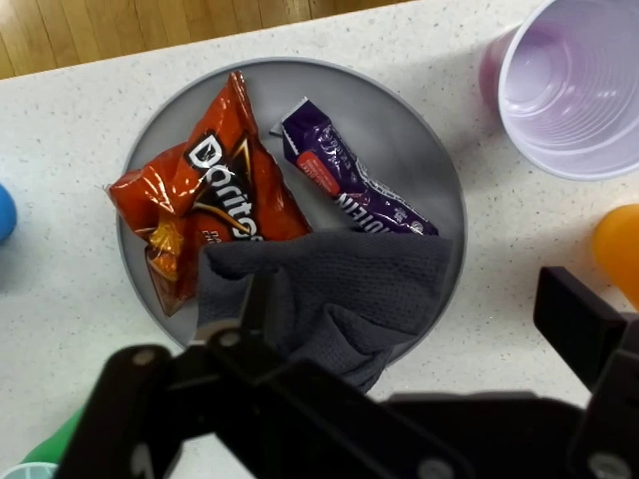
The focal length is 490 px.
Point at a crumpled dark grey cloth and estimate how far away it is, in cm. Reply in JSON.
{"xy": [336, 286], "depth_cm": 35.1}
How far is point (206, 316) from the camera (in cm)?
33.3
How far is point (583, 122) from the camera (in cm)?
29.0
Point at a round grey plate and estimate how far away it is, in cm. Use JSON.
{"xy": [417, 152], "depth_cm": 34.4}
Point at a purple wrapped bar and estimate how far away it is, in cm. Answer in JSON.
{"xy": [343, 166], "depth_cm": 33.1}
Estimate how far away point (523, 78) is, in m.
0.33
